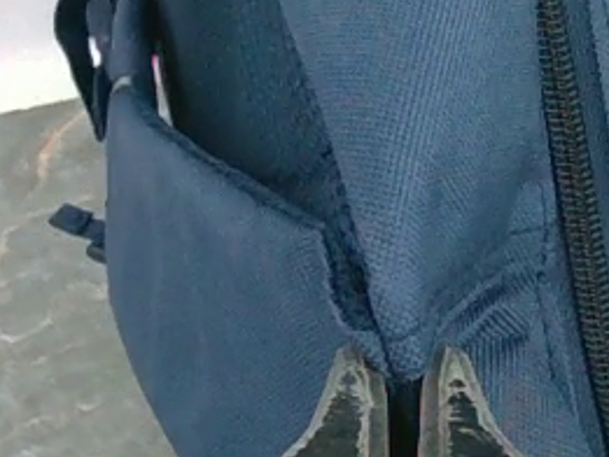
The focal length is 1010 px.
please estimate depth for the surface at [122, 390]

Its depth is about 23.5 inches.

Find the depth of the surface at [337, 243].

The surface at [337, 243] sits about 6.1 inches away.

How far is the surface at [582, 416] from me, looking through this camera?

5.9 inches or so.

In this image, is the surface at [442, 36] over 9 inches away from the camera? True or false?

False

From where this photo was taken, how far away is the surface at [47, 252]?

Close to 25.5 inches.

